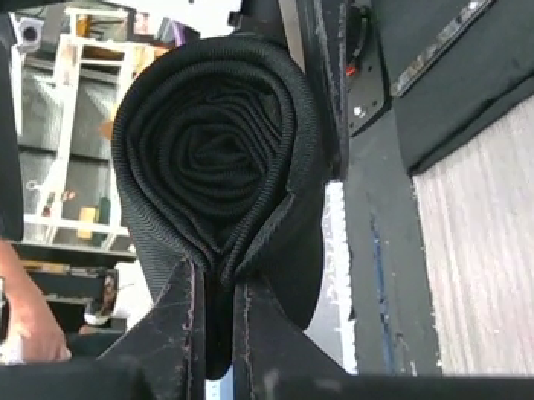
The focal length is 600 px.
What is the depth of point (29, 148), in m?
4.166
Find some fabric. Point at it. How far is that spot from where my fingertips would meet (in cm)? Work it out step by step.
Where the fingertips would meet: pixel (227, 279), depth ≈ 14.9 cm
Fabric: pixel (217, 153), depth ≈ 14.8 cm
Ahead = object depth - fingertip depth = 14.8 - 14.9 = -0.1 cm
Right of the fingertips ≈ -0.2 cm
Down from the fingertips ≈ -3.1 cm
Total distance = √(ahead² + right² + down²) = √((-0.1)² + (-0.2)² + (-3.1)²) = 3.1 cm
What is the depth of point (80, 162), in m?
4.323
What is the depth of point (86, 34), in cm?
452.3
